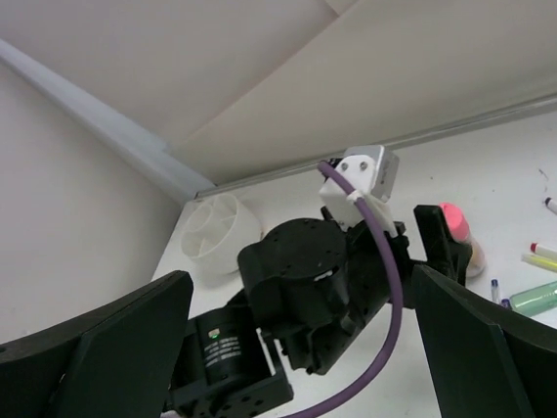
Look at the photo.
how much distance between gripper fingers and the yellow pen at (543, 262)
Approx. 440 millimeters

